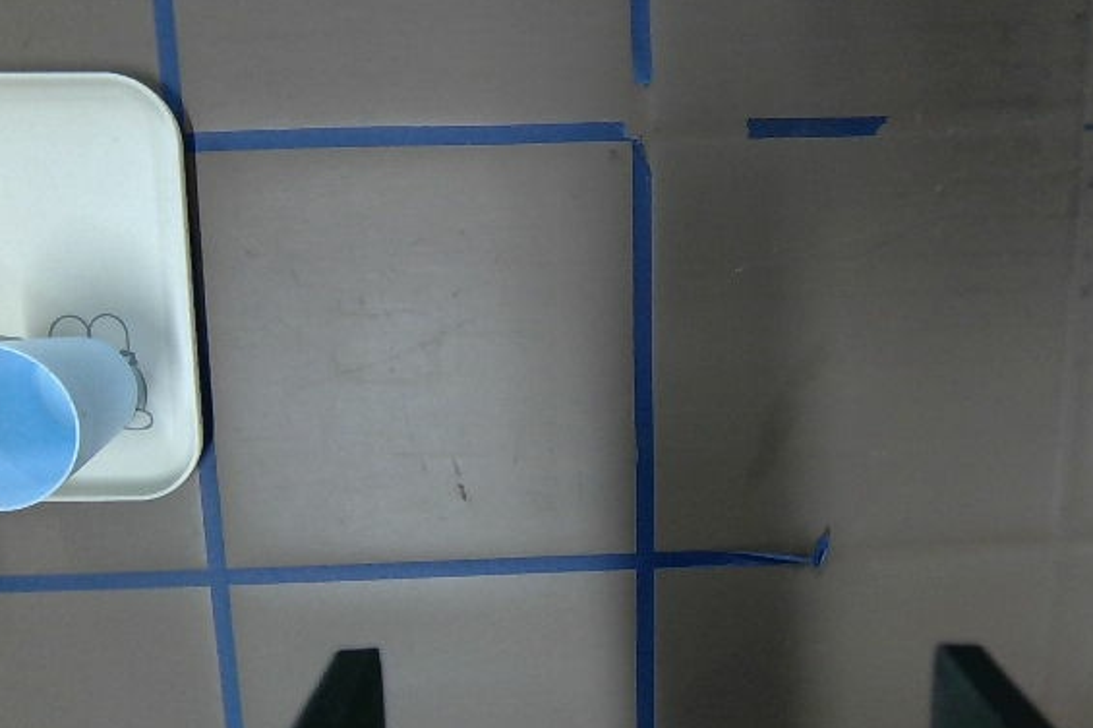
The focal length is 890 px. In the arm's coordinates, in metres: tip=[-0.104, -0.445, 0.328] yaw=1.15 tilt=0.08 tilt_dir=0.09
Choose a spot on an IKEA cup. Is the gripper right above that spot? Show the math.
IKEA cup: at (28, 436)
Going straight down, the gripper lands at: (593, 336)
Gap right in the picture ~ -0.288 m
Gap up in the picture ~ -0.042 m
Picture right, in the arm's axes = (cos(yaw), sin(yaw)) = (cos(1.15), sin(1.15)) = (0.408, 0.913)
Picture up, in the arm's axes = (-sin(yaw), cos(yaw)) = (-0.913, 0.408)
Move = gap right * picture right + gap up * picture up = -0.288 * (0.408, 0.913) + (-0.042) * (-0.913, 0.408) = (-0.079, -0.280) m
New position = tip + move = (-0.104, -0.445) + (-0.079, -0.280) = (-0.183, -0.725) m
Length of the move = sqrt((-0.079)**2 + (-0.280)**2) = 0.291 m
Lined up (within 0.02 m)? 0.291 >= 0.02, so no
